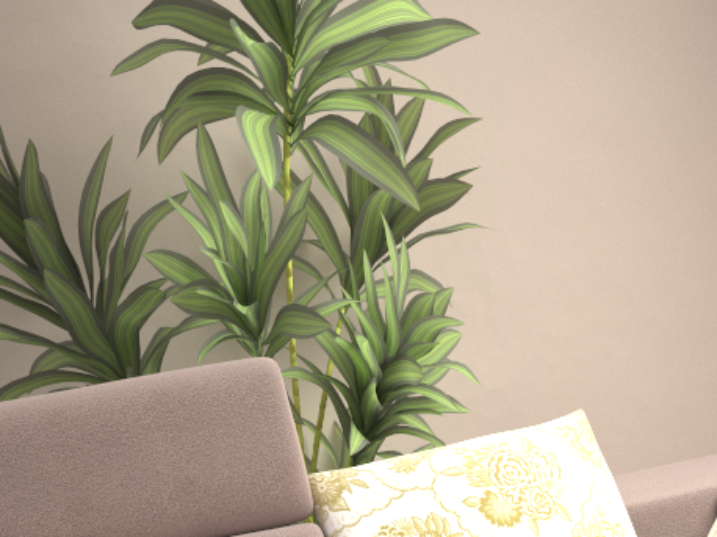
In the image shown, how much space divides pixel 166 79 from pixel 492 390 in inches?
36.9

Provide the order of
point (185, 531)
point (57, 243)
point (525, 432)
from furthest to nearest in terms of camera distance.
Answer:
point (57, 243) > point (525, 432) > point (185, 531)

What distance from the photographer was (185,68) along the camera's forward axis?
320 cm

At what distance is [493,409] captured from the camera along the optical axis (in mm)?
3368

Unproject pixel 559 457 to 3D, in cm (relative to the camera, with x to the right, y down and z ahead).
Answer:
(33, 29, 235)

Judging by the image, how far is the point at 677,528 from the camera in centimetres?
247

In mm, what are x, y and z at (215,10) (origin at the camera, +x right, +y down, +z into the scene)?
(-219, -382, 2536)

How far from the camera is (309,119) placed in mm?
3261

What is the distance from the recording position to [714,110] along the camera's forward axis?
3.49 m

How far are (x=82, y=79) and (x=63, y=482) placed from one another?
1.15 meters

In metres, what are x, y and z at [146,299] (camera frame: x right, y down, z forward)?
(-0.37, 0.06, 2.62)

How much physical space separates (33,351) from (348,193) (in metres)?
0.74

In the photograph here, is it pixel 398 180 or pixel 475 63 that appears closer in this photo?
pixel 398 180

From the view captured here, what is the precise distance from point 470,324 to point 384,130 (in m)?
0.57

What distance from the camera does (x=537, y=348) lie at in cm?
339

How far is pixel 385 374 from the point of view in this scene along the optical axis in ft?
9.00

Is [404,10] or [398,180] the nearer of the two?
[398,180]

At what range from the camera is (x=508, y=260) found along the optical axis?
3372 millimetres

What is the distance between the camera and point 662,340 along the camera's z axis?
11.4ft

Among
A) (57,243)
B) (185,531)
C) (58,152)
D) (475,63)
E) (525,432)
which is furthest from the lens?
(475,63)

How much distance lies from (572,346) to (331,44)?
1.05m

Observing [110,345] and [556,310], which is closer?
[110,345]

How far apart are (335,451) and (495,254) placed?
22.5 inches
